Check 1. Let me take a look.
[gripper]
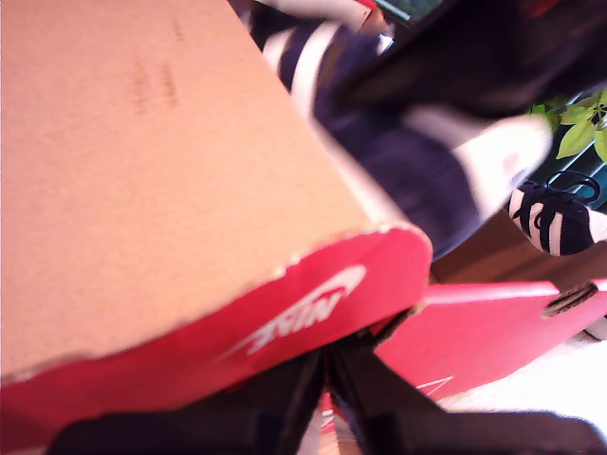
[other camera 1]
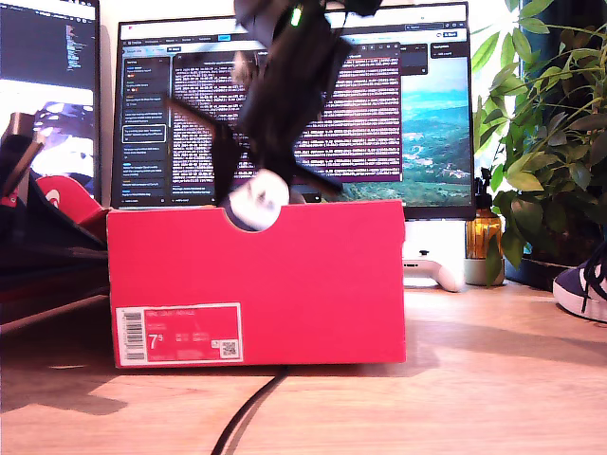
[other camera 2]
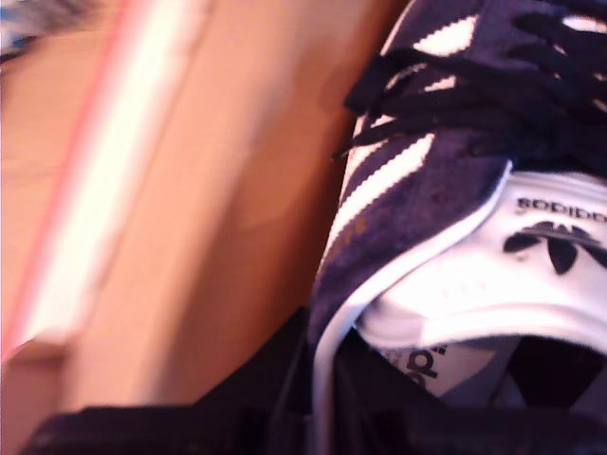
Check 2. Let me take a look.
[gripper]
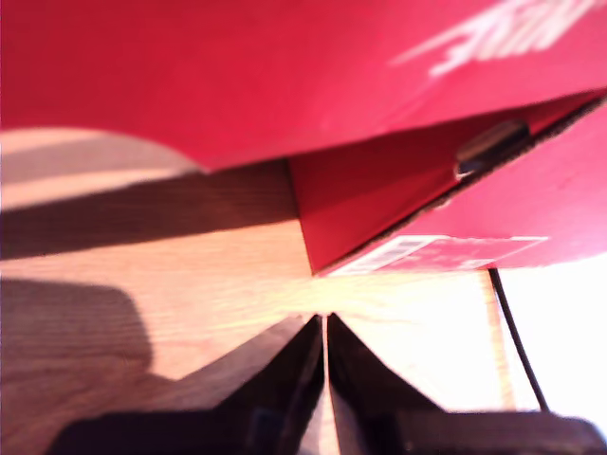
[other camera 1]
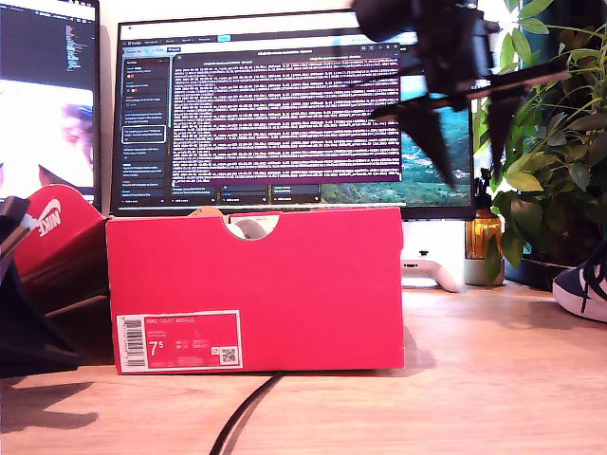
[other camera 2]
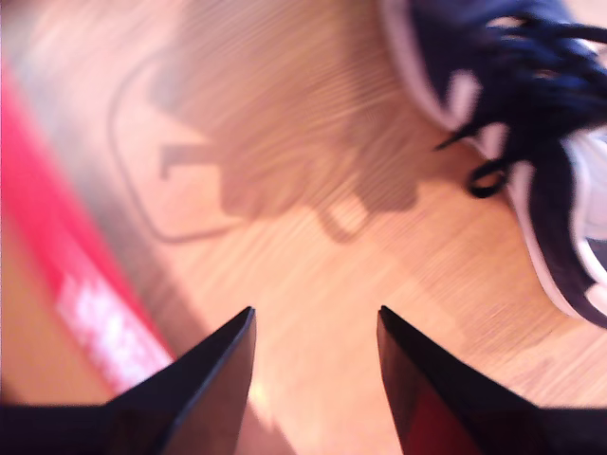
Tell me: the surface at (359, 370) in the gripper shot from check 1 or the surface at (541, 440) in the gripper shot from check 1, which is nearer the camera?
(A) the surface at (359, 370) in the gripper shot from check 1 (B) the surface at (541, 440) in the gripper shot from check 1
B
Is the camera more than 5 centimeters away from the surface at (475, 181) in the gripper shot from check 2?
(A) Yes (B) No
A
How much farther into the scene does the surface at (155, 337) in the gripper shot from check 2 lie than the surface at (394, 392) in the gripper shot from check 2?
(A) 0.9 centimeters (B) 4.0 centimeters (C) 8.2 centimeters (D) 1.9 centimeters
B
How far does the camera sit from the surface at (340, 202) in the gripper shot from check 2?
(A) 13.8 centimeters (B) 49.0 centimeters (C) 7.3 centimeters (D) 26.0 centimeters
A
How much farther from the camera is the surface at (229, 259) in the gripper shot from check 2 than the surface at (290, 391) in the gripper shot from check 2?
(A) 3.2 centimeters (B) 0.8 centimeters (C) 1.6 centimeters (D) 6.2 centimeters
D
